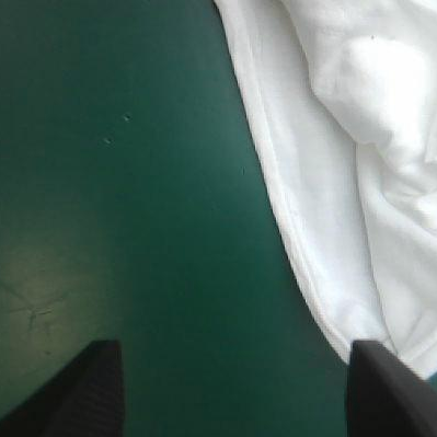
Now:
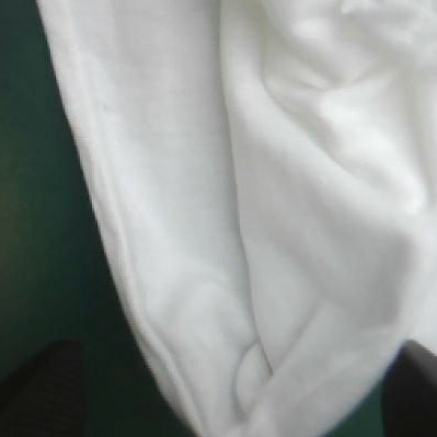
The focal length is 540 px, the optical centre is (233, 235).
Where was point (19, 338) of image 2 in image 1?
[249, 343]
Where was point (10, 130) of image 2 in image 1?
[247, 228]
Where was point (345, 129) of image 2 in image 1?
[431, 215]
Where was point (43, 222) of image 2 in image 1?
[263, 276]
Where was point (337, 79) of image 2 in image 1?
[424, 191]
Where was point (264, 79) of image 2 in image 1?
[383, 192]
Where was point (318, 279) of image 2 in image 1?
[423, 296]
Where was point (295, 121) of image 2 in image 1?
[402, 212]
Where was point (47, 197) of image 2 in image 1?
[265, 262]
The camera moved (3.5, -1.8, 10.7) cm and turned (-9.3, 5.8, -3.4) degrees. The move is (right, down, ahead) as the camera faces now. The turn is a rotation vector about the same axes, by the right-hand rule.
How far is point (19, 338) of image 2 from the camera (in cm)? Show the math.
Match in image 1: (249, 343)
Lens distortion: small
Corrected for the turn = (249, 343) rotated by (9.3, -5.8, 3.4) degrees = (191, 253)
Disparity in x = 191 - 19 = 172 px
Pixels from centre = 191 - 233 = -42 px
Depth = (focal length * move right - pixels from centre * move ahead) / disparity = (540 * 3.5 - (-42) * 10.7) / 172 = (1890 - (-449.4)) / 172 = 2339.4 / 172 = 13.6 cm
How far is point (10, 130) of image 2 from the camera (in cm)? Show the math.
Match in image 1: (247, 228)
Lens distortion: small
Corrected for the turn = (247, 228) rotated by (9.3, -5.8, 3.4) degrees = (195, 138)
Disparity in x = 195 - 10 = 185 px
Pixels from centre = 195 - 233 = -38 px
Depth = (focal length * move right - pixels from centre * move ahead) / disparity = (540 * 3.5 - (-38) * 10.7) / 185 = (1890 - (-406.6)) / 185 = 2296.6 / 185 = 12.4 cm
